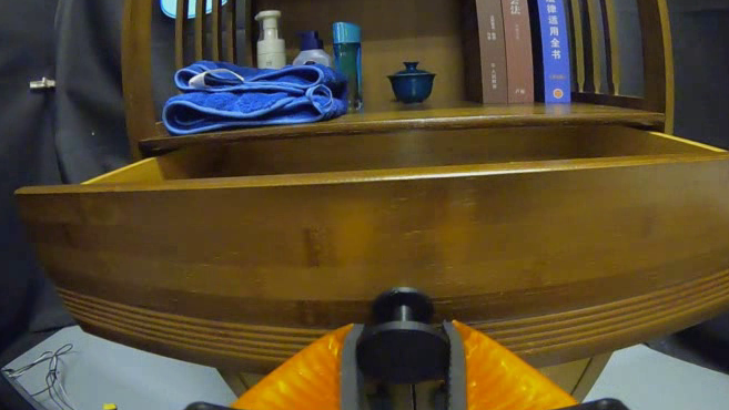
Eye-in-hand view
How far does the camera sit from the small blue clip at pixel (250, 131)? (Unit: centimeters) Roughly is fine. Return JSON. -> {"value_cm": null}
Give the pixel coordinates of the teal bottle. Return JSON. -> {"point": [347, 53]}
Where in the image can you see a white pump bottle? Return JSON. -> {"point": [270, 41]}
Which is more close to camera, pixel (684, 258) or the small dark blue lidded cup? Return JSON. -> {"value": "pixel (684, 258)"}
